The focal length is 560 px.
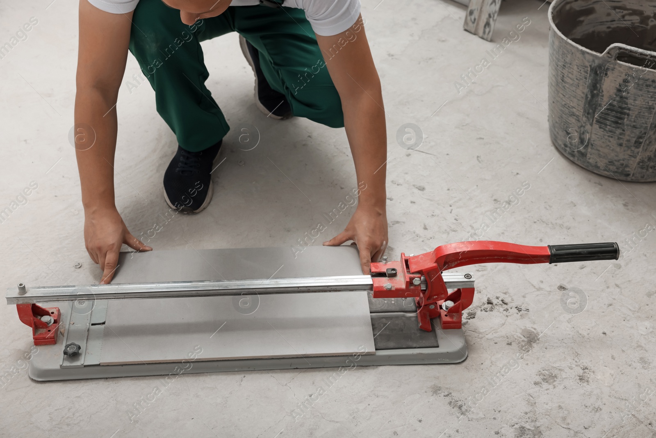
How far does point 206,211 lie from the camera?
1.76m

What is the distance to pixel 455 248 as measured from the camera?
1.24m

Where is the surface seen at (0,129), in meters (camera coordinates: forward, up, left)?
(2.00, 0.32, 1.17)

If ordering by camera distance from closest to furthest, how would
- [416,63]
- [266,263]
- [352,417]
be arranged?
1. [352,417]
2. [266,263]
3. [416,63]

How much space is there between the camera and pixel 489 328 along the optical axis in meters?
1.47

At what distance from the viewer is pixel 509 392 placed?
1.33m

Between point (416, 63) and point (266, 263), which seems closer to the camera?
point (266, 263)

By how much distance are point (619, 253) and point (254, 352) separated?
861mm

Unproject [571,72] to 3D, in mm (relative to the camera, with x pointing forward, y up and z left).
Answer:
(1759, 459, -762)

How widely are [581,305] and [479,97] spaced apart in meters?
0.98

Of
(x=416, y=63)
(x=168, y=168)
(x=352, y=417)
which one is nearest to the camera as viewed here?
(x=352, y=417)

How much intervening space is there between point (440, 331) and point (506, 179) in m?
0.70

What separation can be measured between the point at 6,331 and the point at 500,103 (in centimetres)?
180

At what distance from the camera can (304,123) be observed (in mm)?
2066

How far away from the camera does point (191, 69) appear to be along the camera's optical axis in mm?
1591

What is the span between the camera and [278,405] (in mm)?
1297

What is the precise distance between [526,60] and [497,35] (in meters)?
0.22

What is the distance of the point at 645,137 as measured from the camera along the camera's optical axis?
5.69 ft

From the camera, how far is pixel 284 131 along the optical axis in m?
2.02

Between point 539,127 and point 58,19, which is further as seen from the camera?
point 58,19

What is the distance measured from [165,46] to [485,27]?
152 centimetres

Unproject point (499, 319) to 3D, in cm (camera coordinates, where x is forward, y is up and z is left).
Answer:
(149, -26, -45)

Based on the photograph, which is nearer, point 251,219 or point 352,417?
point 352,417
